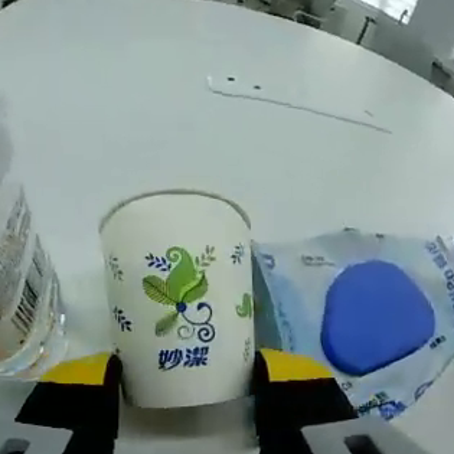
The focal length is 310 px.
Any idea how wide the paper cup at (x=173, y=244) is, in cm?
5.1 cm
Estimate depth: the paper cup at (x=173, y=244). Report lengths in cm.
9.7 cm
